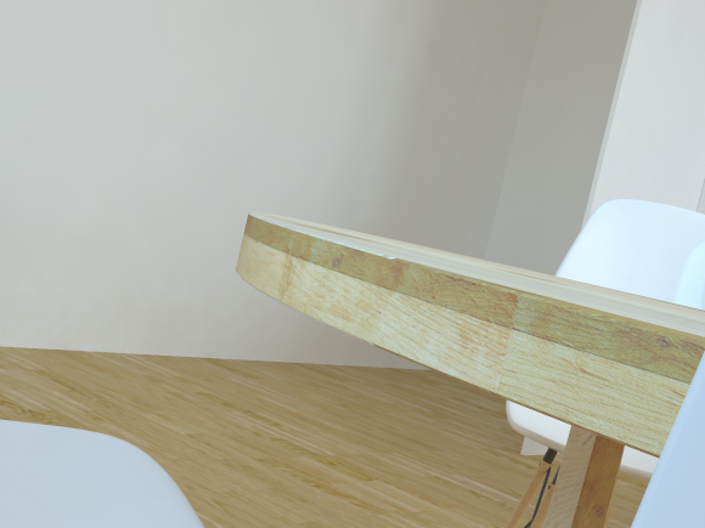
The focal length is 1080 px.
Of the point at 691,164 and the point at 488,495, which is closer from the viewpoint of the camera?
the point at 488,495

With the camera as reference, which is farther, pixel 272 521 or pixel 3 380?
pixel 3 380

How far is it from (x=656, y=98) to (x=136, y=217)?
2085mm

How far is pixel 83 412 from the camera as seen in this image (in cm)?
313

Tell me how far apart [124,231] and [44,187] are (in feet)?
1.38

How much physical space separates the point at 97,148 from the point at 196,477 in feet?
5.38

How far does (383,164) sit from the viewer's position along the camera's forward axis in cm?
526

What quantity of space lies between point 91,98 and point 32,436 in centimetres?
301

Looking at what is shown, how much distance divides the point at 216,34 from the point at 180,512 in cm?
357

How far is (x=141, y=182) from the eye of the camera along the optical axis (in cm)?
413

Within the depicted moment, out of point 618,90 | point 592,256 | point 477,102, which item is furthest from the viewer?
point 477,102

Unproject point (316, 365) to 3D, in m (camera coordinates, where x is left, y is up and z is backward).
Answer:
(0.17, -0.49, -5.13)

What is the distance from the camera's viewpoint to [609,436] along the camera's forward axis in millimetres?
621

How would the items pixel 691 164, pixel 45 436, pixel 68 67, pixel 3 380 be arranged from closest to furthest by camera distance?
pixel 45 436
pixel 3 380
pixel 68 67
pixel 691 164

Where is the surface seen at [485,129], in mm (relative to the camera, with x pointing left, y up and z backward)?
(-717, 730, -5881)

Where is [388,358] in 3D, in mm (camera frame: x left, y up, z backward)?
(-184, -494, -5635)

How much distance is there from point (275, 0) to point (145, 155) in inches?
35.8

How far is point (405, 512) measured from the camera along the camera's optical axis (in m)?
2.90

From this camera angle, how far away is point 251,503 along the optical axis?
2.63 metres

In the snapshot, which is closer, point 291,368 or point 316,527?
point 316,527

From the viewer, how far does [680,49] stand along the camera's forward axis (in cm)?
435

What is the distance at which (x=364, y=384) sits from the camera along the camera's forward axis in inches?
194

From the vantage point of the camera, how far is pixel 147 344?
433 centimetres
